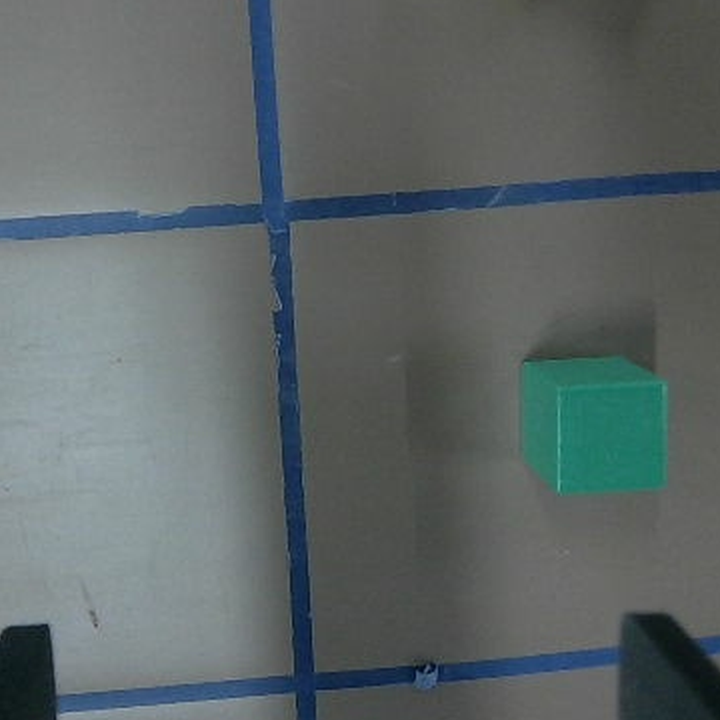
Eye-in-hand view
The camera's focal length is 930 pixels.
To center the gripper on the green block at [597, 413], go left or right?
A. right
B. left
A
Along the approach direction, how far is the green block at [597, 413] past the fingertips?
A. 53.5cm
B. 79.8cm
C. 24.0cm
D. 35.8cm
C
